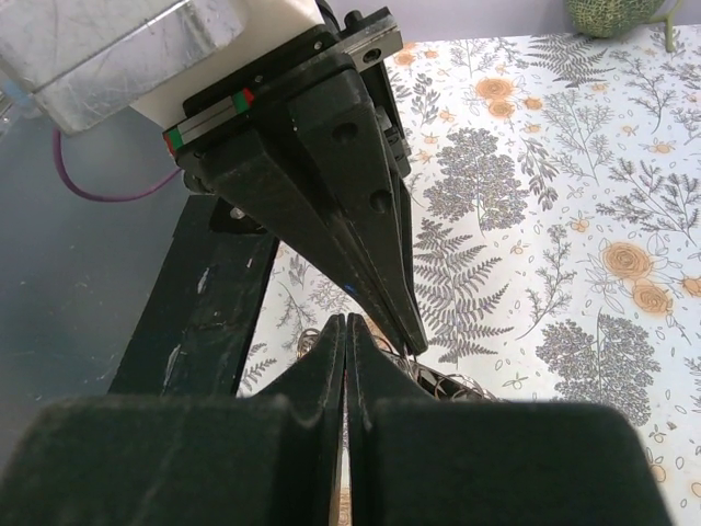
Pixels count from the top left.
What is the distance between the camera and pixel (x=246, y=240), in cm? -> Approximately 47.1cm.
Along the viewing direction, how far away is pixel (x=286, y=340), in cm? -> Approximately 39.5cm.
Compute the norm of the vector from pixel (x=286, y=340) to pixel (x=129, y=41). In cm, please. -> Approximately 33.9cm.
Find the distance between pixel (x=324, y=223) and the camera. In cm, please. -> Approximately 15.3cm.
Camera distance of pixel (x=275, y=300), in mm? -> Approximately 421mm.
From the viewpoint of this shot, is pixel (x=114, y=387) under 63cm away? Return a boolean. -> True
